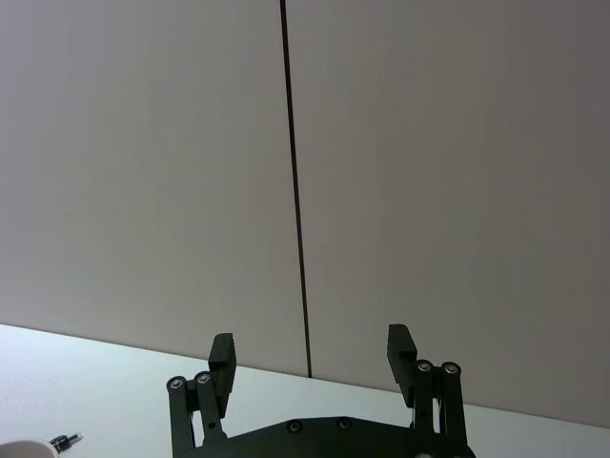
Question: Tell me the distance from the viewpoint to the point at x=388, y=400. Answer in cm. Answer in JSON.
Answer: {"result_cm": 43.1}

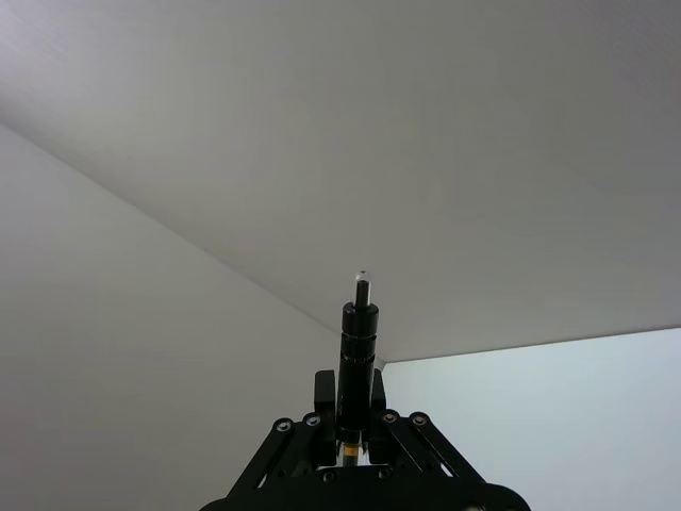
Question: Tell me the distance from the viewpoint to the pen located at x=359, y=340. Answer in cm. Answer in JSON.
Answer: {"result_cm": 14.3}

